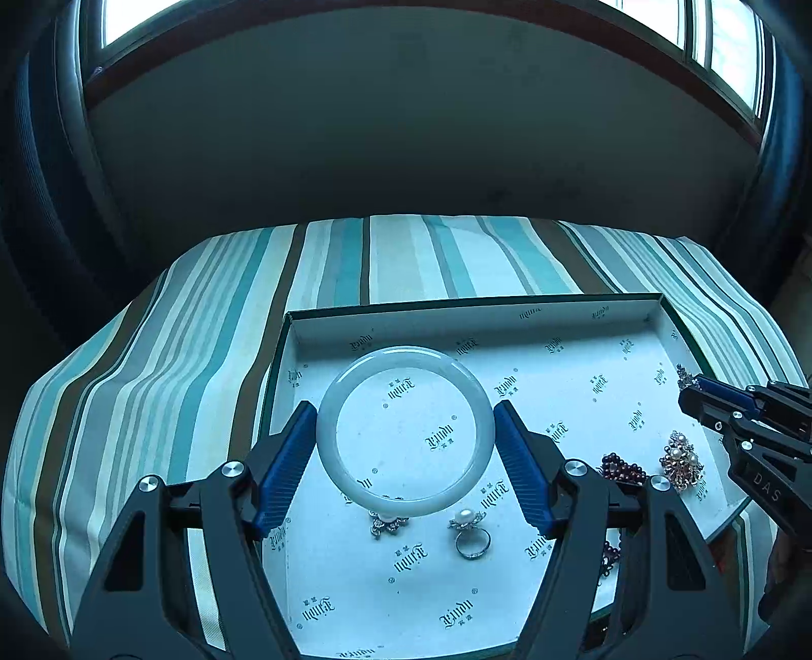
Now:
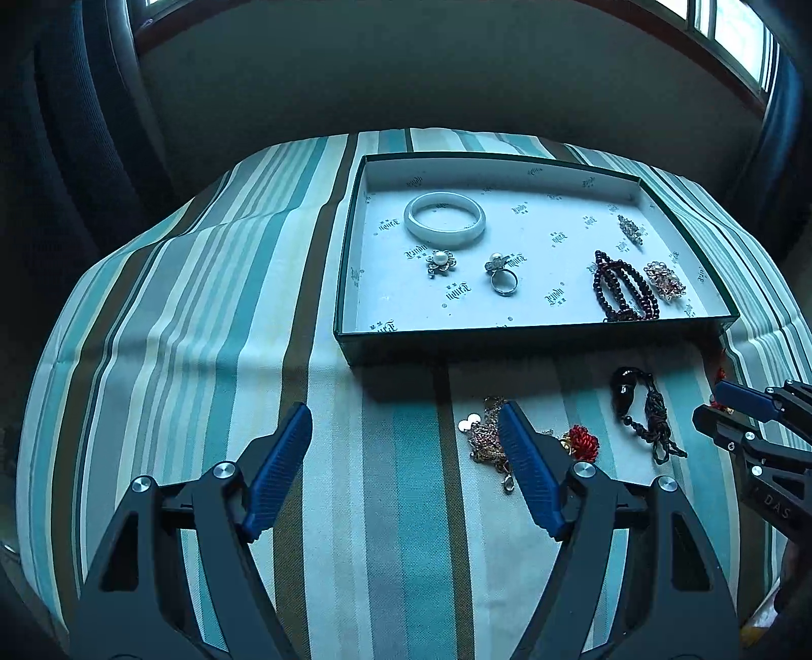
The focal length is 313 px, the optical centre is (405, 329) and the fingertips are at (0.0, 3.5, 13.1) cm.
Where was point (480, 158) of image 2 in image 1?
[452, 307]
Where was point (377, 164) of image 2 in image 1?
[309, 322]
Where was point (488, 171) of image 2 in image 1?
[465, 320]
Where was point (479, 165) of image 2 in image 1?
[452, 315]
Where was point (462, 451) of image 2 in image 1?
out of view
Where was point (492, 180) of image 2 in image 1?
[469, 330]
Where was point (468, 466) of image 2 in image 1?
out of view
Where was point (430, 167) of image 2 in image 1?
[382, 323]
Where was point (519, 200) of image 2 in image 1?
[507, 365]
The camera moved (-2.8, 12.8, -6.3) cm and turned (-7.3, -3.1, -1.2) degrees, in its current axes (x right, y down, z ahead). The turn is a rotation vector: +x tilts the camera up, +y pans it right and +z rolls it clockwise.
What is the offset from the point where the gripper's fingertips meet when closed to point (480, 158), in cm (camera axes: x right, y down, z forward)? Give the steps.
Same point in image 1: (452, 307)
Lens distortion: too large to triangulate
Depth ≈ 27.1 cm
Right of the camera ≈ 7.4 cm
Down from the camera ≈ -16.9 cm
Offset = (right, down, depth) − fingertips = (7.4, -16.9, 27.1) − (0.0, 3.5, 13.1) = (7.4, -20.4, 14.0) cm
Would the fingertips close on that exact spot? no
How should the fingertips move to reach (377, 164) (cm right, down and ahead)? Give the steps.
Same point in image 1: (309, 322)
Lens distortion: too large to triangulate
Depth ≈ 27.4 cm
Right of the camera ≈ -2.7 cm
Down from the camera ≈ -16.1 cm
Offset = (right, down, depth) − fingertips = (-2.7, -16.1, 27.4) − (0.0, 3.5, 13.1) = (-2.7, -19.6, 14.3) cm
Would the fingertips close on that exact spot? no
